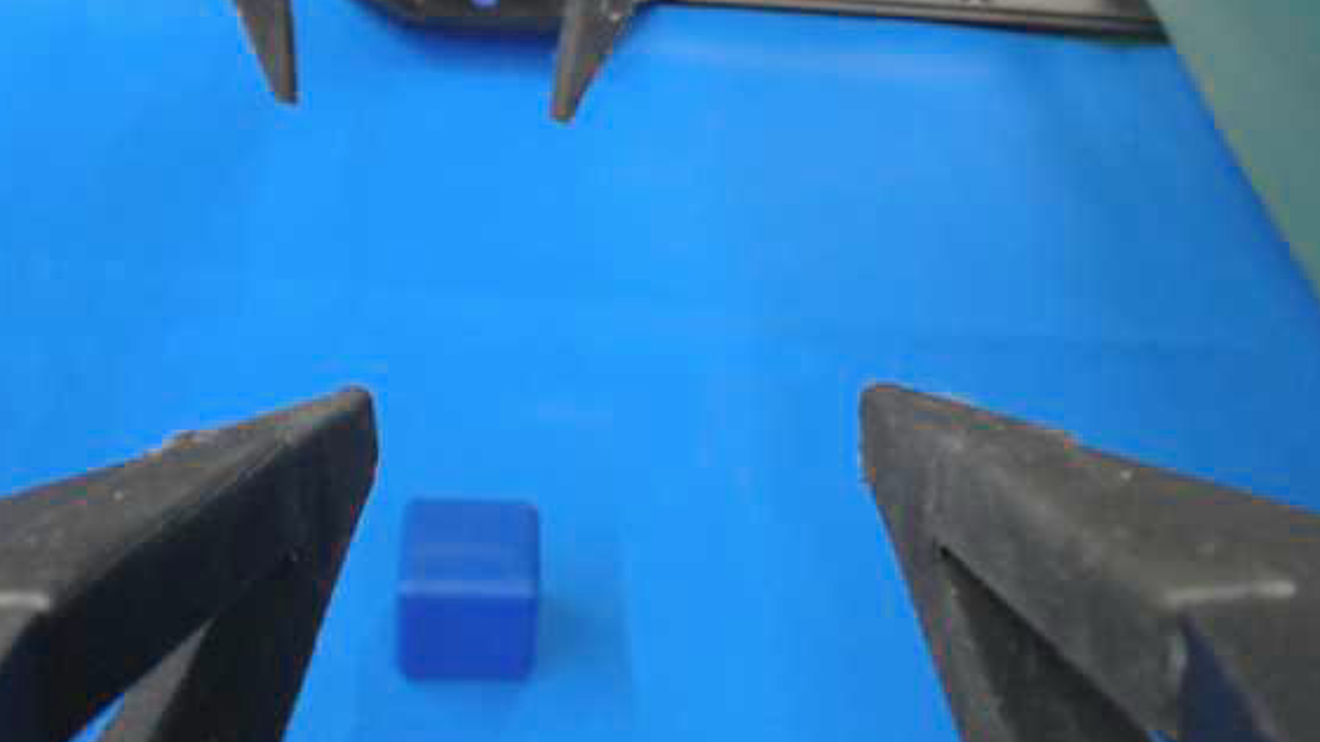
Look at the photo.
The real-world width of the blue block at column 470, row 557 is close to 4cm.
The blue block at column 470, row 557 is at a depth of 42cm.
